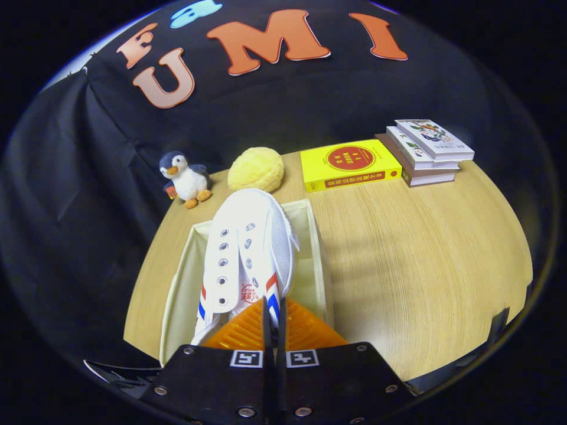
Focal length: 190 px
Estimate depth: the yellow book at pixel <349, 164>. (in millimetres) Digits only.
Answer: 481
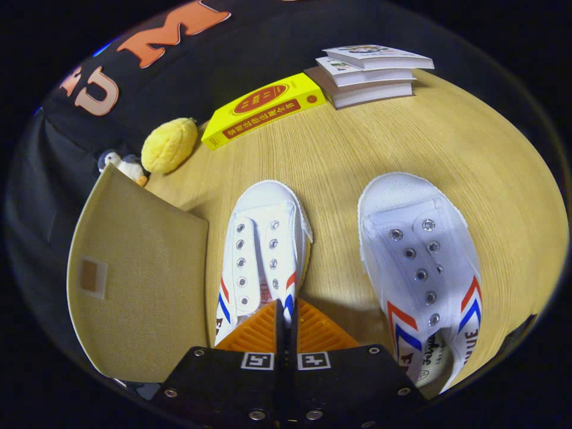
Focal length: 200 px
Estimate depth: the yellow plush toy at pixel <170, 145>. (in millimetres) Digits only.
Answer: 372
